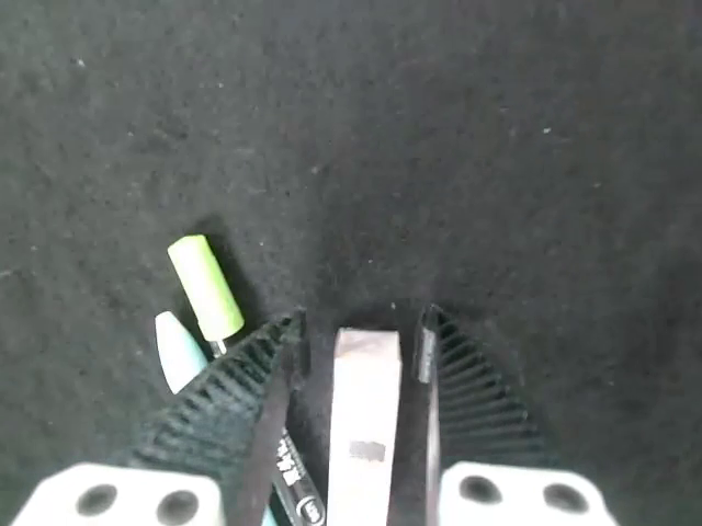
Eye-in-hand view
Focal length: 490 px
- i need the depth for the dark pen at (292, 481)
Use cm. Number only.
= 14.5
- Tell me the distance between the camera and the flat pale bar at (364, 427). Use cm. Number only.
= 13.0
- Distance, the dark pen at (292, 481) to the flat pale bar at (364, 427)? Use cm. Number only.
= 3.3
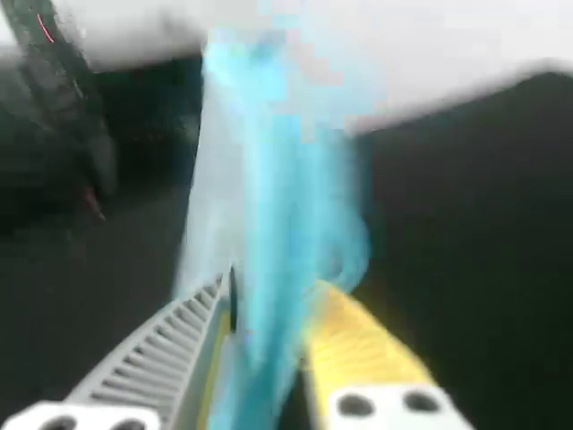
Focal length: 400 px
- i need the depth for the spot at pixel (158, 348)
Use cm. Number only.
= 9.3
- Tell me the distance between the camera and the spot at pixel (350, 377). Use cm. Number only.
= 8.6
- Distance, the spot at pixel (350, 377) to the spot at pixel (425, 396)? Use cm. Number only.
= 1.5
